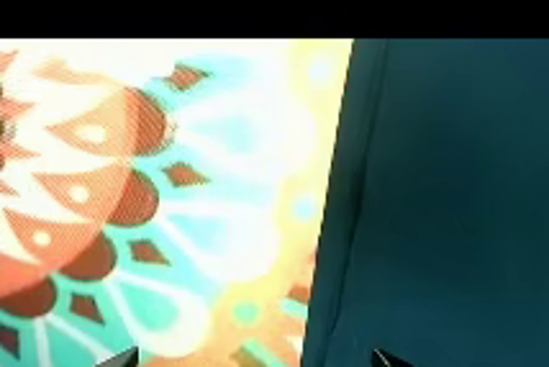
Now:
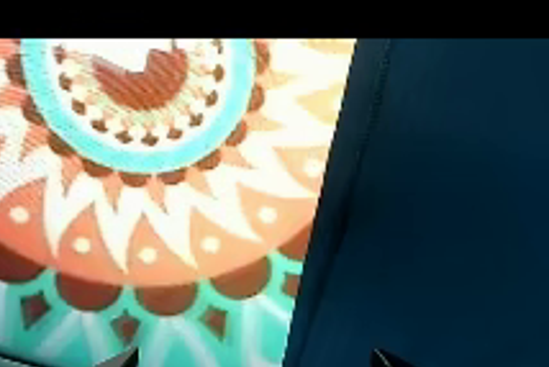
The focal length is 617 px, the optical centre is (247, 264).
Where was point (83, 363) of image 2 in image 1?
out of view
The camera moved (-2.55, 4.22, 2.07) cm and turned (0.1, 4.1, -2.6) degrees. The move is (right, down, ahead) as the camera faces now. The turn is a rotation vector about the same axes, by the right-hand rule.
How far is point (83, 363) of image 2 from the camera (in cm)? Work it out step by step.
In image 1: out of view, so can't triangulate
Depth ≈ 31.1 cm
